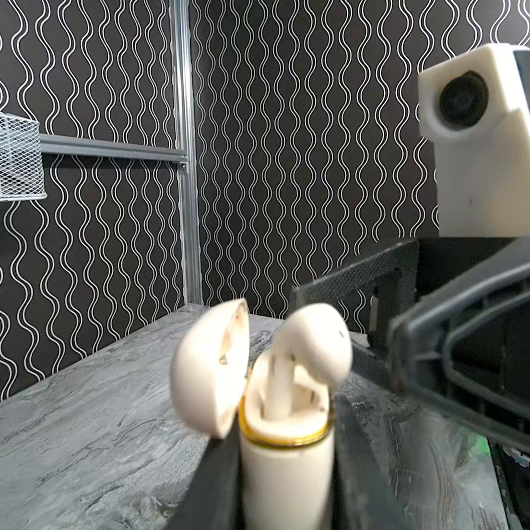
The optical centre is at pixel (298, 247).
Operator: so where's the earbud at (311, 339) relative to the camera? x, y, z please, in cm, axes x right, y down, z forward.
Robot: [0.4, 2.1, 6.9]
